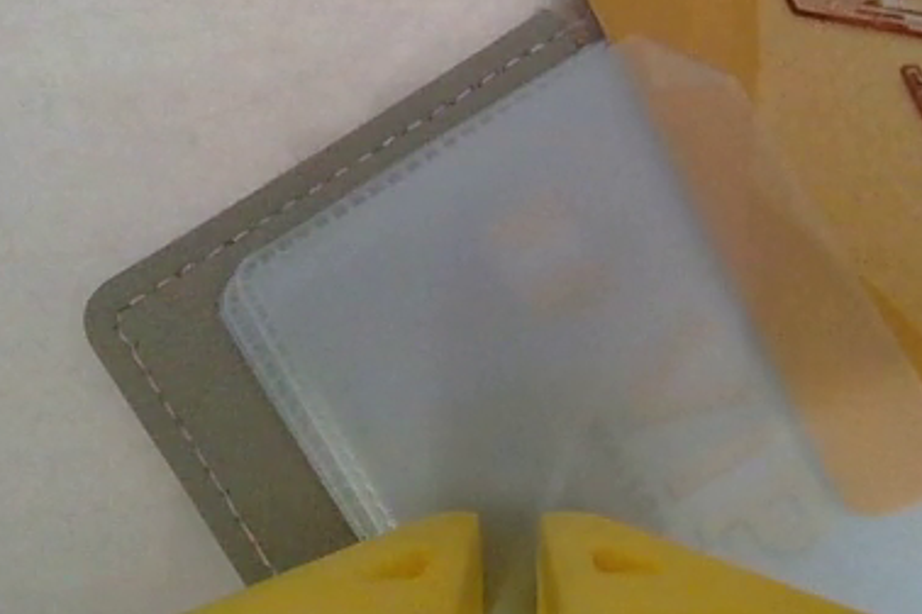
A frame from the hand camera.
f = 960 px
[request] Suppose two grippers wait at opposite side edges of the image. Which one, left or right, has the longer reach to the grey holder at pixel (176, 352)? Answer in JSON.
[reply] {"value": "right"}
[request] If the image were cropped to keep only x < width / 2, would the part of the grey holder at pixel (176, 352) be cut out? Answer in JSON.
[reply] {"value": "no"}
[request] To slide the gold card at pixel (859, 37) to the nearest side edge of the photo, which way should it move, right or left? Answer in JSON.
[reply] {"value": "right"}
